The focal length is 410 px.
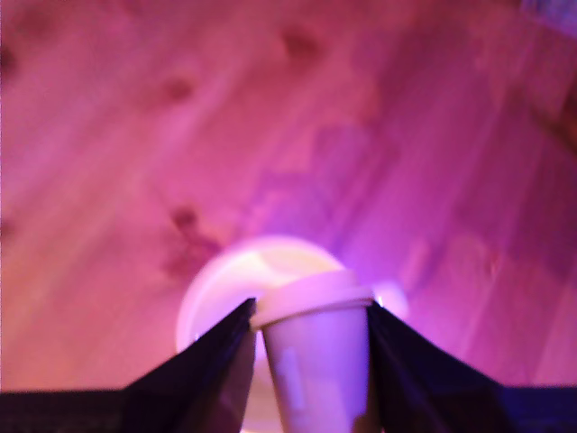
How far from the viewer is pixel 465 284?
0.892 ft

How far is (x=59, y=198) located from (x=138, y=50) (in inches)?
5.24

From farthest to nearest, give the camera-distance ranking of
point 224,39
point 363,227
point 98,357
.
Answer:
point 224,39, point 363,227, point 98,357

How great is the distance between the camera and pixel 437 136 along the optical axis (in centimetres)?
31.4

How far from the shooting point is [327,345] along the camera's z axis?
97 mm

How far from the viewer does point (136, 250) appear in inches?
10.31

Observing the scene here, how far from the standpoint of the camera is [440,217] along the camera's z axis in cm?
28.8

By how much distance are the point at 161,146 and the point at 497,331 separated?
25.6 cm

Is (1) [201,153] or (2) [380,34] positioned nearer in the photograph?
(1) [201,153]

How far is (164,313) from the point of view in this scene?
249 mm

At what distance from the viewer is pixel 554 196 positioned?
11.91 inches

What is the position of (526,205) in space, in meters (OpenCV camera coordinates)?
(0.173, -0.008, 0.298)

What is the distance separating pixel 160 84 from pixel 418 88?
0.665ft

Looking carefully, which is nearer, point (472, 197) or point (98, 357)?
point (98, 357)

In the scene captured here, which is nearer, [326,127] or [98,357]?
[98,357]

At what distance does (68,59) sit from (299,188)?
7.99 inches

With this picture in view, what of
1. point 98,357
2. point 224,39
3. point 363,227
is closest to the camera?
point 98,357

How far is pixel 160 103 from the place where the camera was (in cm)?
30.5

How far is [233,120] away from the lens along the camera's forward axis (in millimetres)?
305

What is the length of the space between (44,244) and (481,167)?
0.306 m

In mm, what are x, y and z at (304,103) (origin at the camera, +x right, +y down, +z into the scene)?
(13, -88, 316)

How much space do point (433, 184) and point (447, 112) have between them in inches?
2.65

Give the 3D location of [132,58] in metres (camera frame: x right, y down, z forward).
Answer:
(-0.120, -0.123, 0.319)
